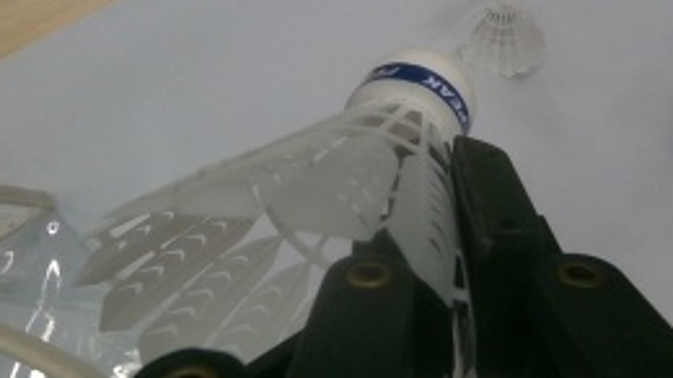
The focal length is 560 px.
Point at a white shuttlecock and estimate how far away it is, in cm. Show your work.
Position in the image: (500, 50)
Opposite edges: (468, 16), (542, 41)
Size in pixels = √((542 - 468)² + (41 - 16)²) = 78 px
Real size ≈ 6.2 cm
Distance from the camera = focal length × real size / size in pixels = 560 × 6.2 / 78 = 44.5 cm
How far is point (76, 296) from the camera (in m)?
0.30
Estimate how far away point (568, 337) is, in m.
0.06
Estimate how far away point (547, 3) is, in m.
0.48
